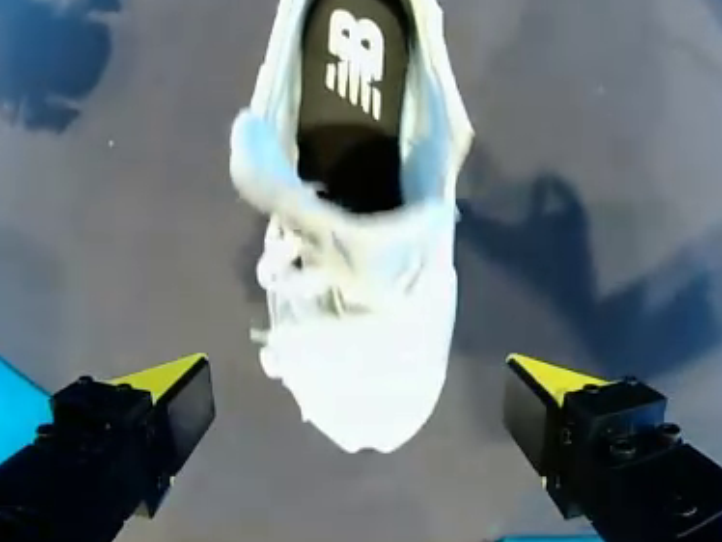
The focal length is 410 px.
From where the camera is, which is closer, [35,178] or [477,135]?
[477,135]

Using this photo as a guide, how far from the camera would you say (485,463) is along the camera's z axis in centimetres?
27.4

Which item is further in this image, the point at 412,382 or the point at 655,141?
the point at 655,141

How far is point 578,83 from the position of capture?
0.226 m

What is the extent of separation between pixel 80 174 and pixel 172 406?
265 mm

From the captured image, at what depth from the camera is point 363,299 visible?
17.0 centimetres

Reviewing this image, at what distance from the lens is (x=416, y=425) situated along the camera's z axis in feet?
0.707

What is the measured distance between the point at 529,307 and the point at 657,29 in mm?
240

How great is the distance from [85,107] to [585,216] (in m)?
0.378

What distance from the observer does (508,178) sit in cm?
24.0

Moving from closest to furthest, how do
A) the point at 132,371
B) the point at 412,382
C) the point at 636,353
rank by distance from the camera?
the point at 412,382
the point at 636,353
the point at 132,371

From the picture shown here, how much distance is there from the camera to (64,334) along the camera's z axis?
0.920ft

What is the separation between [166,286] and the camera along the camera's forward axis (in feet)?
0.870

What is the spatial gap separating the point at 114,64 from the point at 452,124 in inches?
10.41

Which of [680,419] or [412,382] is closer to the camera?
[412,382]

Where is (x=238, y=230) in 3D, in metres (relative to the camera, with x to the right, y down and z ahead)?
(-0.079, -0.025, 0.256)

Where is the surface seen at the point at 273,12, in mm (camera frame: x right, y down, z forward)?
(-60, -172, 230)

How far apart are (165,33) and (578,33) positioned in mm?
300

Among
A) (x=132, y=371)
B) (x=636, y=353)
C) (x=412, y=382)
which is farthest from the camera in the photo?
(x=132, y=371)

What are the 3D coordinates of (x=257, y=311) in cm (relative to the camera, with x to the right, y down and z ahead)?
(-6.8, 2.8, 26.4)

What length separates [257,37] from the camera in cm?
23.4

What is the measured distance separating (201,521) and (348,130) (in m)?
0.350

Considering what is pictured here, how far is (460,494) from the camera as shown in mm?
280
